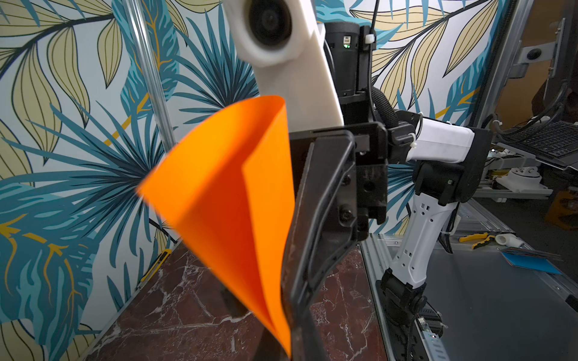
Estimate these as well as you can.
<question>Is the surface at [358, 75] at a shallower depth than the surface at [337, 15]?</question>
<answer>Yep.</answer>
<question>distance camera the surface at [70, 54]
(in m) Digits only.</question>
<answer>0.472</answer>
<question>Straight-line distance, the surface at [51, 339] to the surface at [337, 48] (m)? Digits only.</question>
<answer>0.771</answer>
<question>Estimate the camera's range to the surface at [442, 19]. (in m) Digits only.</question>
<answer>0.530</answer>
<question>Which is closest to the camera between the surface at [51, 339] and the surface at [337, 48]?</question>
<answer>surface at [337, 48]</answer>
